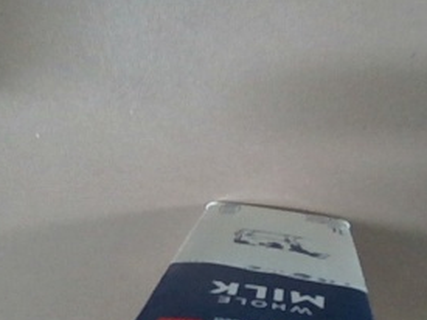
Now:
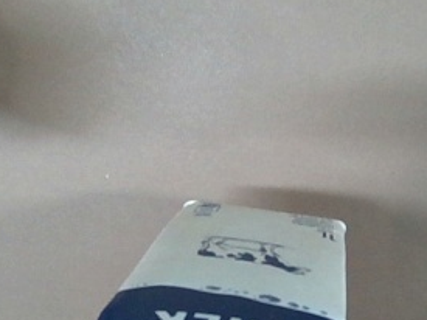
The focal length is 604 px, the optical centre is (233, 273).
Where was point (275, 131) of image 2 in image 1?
[229, 81]
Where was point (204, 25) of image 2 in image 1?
out of view
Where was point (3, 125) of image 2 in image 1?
out of view
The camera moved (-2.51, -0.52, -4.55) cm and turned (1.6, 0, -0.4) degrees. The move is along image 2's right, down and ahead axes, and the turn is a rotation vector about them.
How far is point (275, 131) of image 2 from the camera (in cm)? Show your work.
In image 1: (229, 81)
Lens distortion: small
With the camera's turn undone = (229, 81) rotated by (-1.6, 0, 0.4) degrees = (230, 99)
Shift in x = 230 - 275 = -45 px
Pixels from centre = 230 - 233 = -3 px
Depth = (focal length * move right - pixels from centre * move ahead) / shift = (604 * (-2.51) - (-3) * (-4.55)) / (-45) = (-1516.04 - 13.65) / (-45) = -1529.69 / (-45) = 34.0 cm
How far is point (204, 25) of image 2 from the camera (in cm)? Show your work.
In image 1: out of view, so can't triangulate
Depth ~ 33.1 cm
